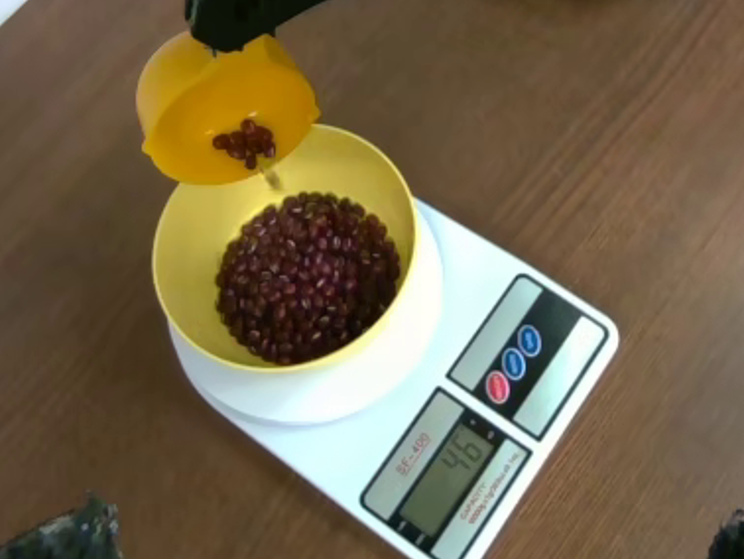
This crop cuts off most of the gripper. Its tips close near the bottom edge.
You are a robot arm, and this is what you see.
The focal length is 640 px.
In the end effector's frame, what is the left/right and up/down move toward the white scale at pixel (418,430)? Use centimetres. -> left by 0.2 / down by 11.1
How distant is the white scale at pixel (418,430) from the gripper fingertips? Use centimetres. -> 21.7
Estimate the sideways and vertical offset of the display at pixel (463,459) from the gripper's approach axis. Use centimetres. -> right by 2.0 / down by 12.2
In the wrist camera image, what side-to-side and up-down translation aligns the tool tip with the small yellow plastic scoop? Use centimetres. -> left by 7.4 / up by 4.9
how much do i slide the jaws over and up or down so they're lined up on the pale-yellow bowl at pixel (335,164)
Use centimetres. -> left by 4.2 / up by 0.5
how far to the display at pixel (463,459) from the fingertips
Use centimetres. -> 21.7
